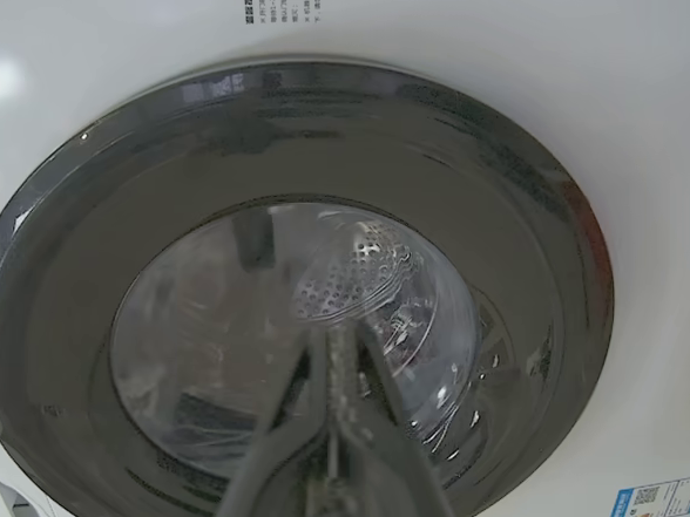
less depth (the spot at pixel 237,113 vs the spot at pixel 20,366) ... The spot at pixel 237,113.
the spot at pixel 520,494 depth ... 0.590 m.
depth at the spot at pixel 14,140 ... 0.360 m.
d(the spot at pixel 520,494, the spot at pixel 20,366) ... 0.482 m.
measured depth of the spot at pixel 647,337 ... 0.501 m.
